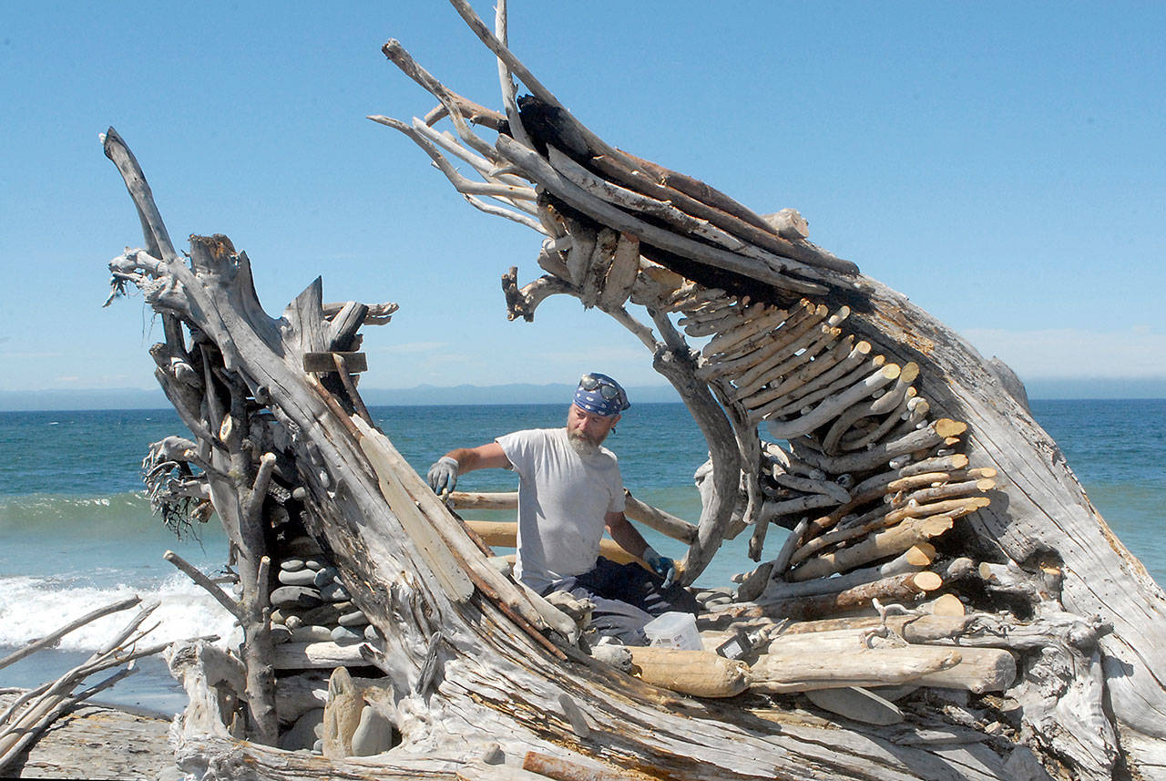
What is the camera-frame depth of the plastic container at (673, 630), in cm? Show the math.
Edge pixels: (643, 629), (699, 633)
True span across the line of sight ≈ 26.7 cm
Apparent span = √((699 − 643)² + (633 − 629)²) = 56 px
Focal length ≈ 850 px
Depth = focal length × true span / apparent span = 850 × 26.7 / 56 = 405.3 cm
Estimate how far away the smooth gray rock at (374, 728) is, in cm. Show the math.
Edge pixels: (371, 705), (371, 756)
True span across the line of sight ≈ 22.4 cm
Apparent span = 756 − 705 = 51 px
Depth = focal length × true span / apparent span = 850 × 22.4 / 51 = 373.3 cm
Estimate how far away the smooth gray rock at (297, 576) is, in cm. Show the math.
Edge pixels: (278, 575), (315, 577)
True span across the line of sight ≈ 18.5 cm
Apparent span = √((315 − 278)² + (577 − 575)²) = 37 px
Depth = focal length × true span / apparent span = 850 × 18.5 / 37 = 425.0 cm
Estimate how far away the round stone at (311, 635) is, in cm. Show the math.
Edge pixels: (291, 634), (331, 634)
True span across the line of sight ≈ 19.4 cm
Apparent span = 331 − 291 = 40 px
Depth = focal length × true span / apparent span = 850 × 19.4 / 40 = 412.2 cm
